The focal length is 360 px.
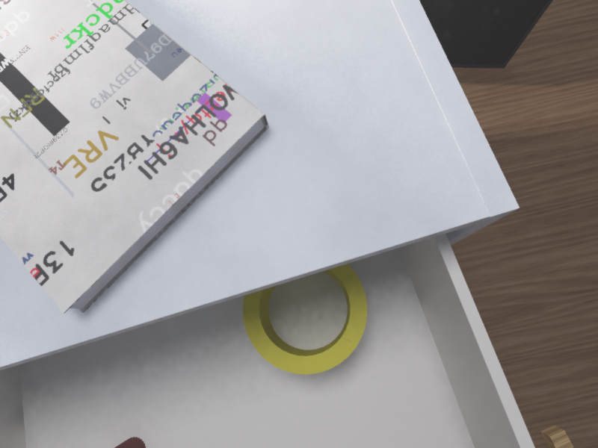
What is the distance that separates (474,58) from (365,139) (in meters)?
0.544

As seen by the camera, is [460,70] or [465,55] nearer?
[465,55]

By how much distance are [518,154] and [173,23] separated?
68.3 cm

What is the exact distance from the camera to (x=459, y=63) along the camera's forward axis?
642mm

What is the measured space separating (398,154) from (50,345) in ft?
0.757

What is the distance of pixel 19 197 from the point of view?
21.0cm

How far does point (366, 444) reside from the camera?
12.21 inches

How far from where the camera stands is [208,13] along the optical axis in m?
0.251

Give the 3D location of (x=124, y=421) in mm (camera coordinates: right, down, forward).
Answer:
(-162, 184, 331)

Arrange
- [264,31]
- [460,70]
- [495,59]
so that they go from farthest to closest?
1. [460,70]
2. [495,59]
3. [264,31]

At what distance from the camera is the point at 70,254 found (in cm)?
19.8

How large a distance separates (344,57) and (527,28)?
498mm

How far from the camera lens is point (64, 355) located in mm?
350

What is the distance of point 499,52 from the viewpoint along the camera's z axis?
23.92 inches

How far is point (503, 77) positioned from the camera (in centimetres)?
73.8

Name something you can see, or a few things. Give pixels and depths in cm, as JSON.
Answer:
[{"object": "block", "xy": [556, 437], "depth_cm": 55.5}]

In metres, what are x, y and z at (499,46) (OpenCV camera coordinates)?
(0.336, -0.297, 0.595)

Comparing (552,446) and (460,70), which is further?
(460,70)
